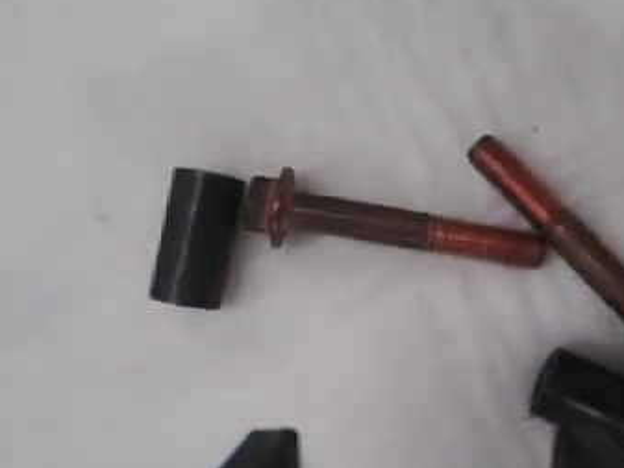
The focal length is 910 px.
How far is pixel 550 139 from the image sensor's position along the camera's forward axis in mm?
223

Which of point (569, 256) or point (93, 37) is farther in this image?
point (93, 37)

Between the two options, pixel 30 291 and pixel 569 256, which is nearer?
pixel 569 256

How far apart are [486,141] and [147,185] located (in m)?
0.087

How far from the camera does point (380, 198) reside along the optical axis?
230mm

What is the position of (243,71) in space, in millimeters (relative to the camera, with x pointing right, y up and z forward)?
(-17, 41, 237)

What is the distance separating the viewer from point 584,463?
0.328 ft

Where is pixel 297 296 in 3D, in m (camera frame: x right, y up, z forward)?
(-0.004, -0.016, 0.233)

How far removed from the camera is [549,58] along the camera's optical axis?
0.732 ft

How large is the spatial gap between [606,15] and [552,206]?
50 millimetres

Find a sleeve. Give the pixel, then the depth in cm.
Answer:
(197, 239), 22.3 cm

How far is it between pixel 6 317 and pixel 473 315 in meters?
0.120

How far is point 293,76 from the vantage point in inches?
9.23

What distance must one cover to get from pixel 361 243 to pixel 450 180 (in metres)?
0.027

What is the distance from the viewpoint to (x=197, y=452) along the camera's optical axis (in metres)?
0.237

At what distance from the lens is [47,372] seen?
0.245 metres

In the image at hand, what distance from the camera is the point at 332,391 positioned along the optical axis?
23.2 cm
